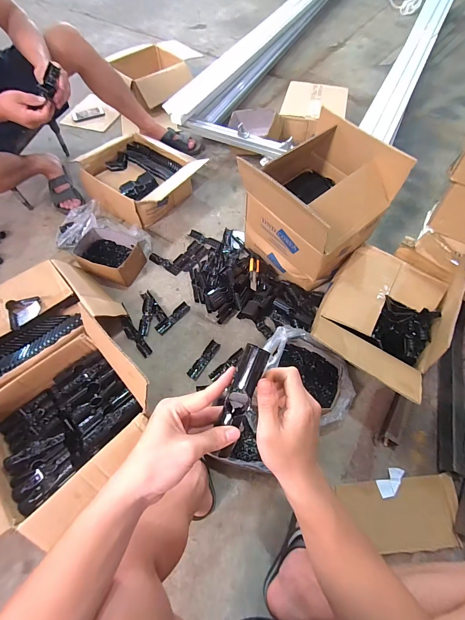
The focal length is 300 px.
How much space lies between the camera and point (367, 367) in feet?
2.141

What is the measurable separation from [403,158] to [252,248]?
0.490 metres

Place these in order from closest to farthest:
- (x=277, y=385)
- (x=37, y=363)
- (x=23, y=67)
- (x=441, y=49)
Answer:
1. (x=277, y=385)
2. (x=37, y=363)
3. (x=23, y=67)
4. (x=441, y=49)

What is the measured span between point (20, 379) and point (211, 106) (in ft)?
4.245

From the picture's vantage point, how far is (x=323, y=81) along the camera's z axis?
1637mm

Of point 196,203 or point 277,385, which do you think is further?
point 196,203

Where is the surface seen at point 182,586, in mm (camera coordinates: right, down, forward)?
(-106, 589, 629)

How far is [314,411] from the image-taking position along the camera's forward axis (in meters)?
0.334

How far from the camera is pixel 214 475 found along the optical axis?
0.733 meters

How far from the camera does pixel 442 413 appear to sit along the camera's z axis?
78.5 cm

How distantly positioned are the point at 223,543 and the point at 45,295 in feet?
2.627

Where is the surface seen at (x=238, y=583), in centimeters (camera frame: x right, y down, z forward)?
(1.4, 59.6, 64.3)

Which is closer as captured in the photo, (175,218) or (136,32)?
(175,218)

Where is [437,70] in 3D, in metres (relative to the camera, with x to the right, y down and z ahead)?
(1.203, -1.403, 1.733)

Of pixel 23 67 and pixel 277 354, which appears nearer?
pixel 277 354

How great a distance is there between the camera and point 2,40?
976 mm

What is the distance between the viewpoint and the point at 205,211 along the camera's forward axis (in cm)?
119.5

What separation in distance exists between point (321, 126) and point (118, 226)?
2.576ft

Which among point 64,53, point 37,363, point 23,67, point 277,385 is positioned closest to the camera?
point 277,385

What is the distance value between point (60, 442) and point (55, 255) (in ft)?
2.183

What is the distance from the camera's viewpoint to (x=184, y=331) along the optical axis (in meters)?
0.913

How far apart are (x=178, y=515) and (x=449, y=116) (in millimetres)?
2102

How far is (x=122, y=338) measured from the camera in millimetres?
914
